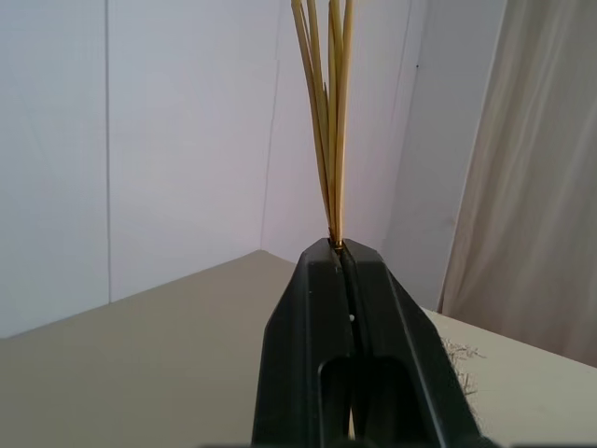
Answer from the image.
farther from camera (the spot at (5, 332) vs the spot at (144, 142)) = spot at (144, 142)
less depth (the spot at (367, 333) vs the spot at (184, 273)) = spot at (367, 333)
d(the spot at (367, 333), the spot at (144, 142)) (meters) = 0.61
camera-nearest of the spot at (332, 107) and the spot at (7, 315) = spot at (332, 107)
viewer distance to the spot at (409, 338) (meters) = 0.06
